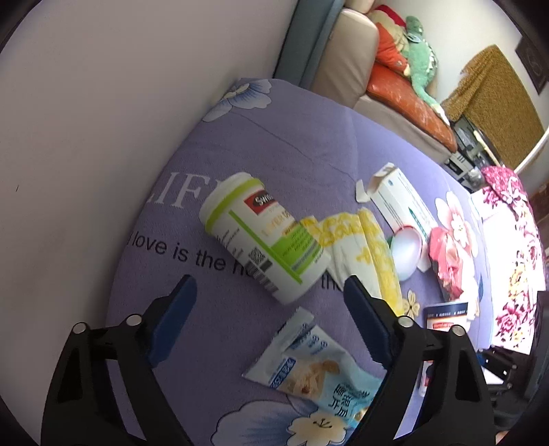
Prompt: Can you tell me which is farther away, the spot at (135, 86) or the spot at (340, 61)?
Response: The farther one is the spot at (340, 61).

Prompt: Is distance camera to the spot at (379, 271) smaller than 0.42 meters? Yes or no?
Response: Yes.

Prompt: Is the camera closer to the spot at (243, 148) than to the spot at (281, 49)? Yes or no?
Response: Yes.

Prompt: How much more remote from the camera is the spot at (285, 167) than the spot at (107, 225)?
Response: That's about 0.092 meters.

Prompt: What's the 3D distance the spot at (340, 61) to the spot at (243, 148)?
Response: Around 0.759 meters, point to point.

